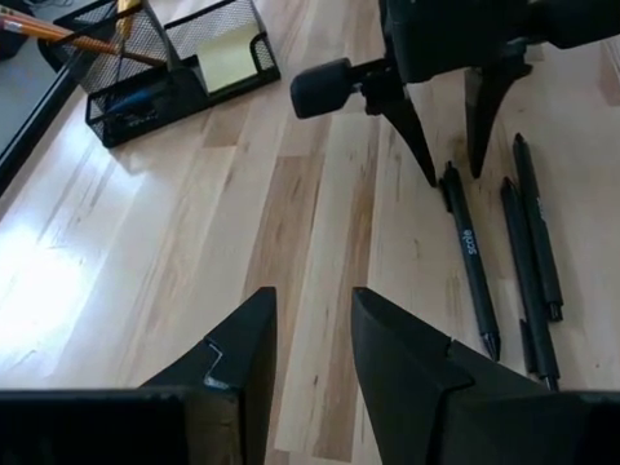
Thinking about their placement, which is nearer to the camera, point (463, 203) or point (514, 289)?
point (514, 289)

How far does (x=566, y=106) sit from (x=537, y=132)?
1.34 inches

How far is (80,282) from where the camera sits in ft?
1.102

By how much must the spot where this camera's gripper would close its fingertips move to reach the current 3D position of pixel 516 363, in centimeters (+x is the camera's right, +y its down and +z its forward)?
(10.7, 5.0, 11.9)

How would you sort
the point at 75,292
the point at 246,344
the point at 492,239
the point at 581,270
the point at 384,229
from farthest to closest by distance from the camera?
the point at 75,292, the point at 384,229, the point at 492,239, the point at 581,270, the point at 246,344

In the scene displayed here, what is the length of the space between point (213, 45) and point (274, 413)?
1.357 ft

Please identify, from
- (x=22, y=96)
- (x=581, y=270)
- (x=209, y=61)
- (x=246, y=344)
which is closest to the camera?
(x=246, y=344)

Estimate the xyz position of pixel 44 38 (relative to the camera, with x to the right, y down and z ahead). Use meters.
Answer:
(-0.261, -0.191, 0.392)

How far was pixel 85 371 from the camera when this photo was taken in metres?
0.282

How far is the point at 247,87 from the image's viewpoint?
0.431 metres

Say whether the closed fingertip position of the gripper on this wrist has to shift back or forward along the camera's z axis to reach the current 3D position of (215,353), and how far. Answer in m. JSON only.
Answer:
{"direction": "back", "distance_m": 0.042}

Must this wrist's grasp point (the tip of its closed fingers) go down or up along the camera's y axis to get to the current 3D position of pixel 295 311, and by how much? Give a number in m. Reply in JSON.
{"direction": "down", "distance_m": 0.032}

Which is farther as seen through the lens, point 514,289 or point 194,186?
point 194,186

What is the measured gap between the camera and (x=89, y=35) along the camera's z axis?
1.346ft

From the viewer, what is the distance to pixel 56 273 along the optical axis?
34.9 cm

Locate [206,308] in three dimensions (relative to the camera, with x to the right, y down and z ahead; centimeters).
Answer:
(-7.4, 5.4, 29.3)

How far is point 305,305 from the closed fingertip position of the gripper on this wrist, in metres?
0.169

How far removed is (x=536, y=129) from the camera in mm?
317

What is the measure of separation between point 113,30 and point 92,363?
32.8 cm

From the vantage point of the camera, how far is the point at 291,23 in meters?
0.497

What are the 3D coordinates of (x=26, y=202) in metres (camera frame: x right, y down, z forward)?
(-0.298, -0.032, 0.418)

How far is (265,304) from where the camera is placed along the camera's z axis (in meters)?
0.092

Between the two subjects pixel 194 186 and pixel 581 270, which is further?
pixel 194 186

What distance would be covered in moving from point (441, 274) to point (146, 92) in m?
0.351

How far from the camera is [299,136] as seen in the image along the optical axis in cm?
37.7

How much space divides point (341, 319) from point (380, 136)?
0.165m

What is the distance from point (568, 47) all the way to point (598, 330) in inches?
6.06
